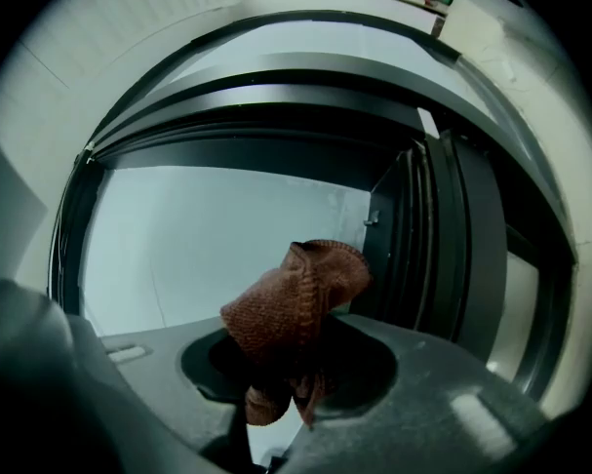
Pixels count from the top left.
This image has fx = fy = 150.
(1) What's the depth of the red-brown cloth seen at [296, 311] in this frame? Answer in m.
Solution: around 0.068 m
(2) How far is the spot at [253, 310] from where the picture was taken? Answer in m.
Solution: around 0.067 m
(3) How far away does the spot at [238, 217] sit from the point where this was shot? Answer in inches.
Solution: around 6.4 in
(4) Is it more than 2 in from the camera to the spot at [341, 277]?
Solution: yes
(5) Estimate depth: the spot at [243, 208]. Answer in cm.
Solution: around 16.5 cm
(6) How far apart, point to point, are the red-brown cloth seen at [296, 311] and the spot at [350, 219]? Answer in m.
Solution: around 0.116 m
